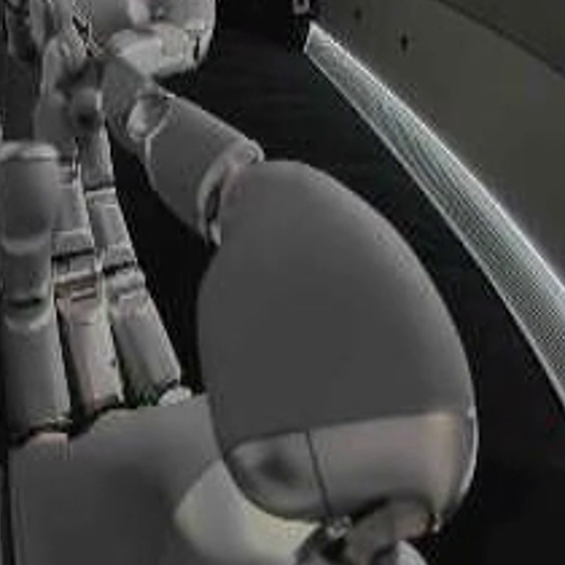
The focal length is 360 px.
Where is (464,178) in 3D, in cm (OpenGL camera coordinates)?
(83.2, 33.2, -154.1)

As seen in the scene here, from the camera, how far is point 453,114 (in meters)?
1.562

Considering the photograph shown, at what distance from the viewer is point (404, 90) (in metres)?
1.799

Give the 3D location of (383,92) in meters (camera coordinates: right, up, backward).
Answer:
(0.595, 0.812, -1.901)

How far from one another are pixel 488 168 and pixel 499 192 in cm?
9.7

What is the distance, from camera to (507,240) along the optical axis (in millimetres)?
1384

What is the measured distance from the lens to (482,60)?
137.8 centimetres

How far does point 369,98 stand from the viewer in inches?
78.68

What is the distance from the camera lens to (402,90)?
182.0 cm

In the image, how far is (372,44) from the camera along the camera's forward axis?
1.961m

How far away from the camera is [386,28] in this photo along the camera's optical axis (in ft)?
6.058

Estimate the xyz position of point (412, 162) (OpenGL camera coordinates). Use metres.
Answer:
(0.676, 0.454, -1.771)

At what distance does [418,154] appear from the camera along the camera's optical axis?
174.1cm
